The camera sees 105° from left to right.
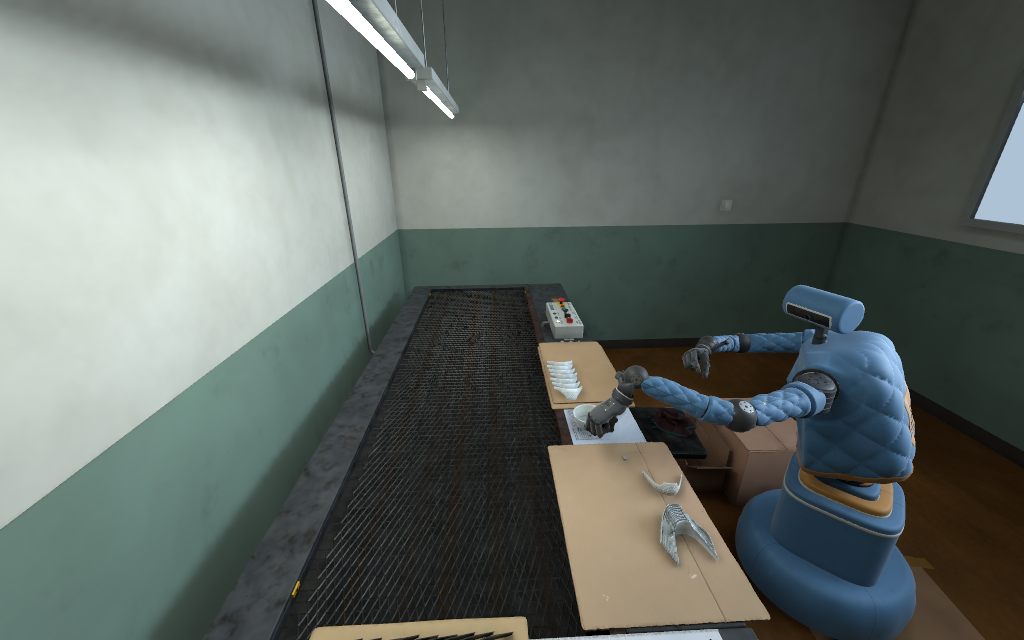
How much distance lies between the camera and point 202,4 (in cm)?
105.0

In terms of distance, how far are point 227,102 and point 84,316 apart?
744 mm

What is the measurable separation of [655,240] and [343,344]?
2.495 meters

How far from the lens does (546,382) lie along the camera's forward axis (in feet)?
5.412

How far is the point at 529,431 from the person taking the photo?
1394 millimetres

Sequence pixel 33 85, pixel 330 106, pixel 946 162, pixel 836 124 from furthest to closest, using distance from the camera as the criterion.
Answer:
pixel 836 124 > pixel 946 162 > pixel 330 106 > pixel 33 85

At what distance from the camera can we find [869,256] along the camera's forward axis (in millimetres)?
3056

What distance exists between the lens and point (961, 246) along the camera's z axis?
2452 millimetres

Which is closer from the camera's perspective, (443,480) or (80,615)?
(80,615)

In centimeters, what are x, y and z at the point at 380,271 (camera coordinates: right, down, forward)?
(-86.7, -32.0, 261.0)

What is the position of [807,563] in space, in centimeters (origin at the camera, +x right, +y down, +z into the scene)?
(110.6, 91.1, 148.1)

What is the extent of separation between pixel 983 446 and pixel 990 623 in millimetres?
1409

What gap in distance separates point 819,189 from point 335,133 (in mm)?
3509

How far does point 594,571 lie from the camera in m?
0.896

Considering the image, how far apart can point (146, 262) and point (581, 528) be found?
1178mm

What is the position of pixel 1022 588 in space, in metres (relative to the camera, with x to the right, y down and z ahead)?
(2.045, 1.076, 1.585)

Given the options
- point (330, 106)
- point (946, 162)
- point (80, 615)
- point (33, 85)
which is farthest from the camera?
point (946, 162)

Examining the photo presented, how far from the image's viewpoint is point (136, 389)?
0.831m

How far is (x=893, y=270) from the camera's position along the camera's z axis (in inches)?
113.17

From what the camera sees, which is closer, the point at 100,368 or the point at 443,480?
the point at 100,368

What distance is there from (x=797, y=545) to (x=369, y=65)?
3305 mm

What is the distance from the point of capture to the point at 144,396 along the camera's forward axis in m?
0.849

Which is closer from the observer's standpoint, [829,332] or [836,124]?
[829,332]
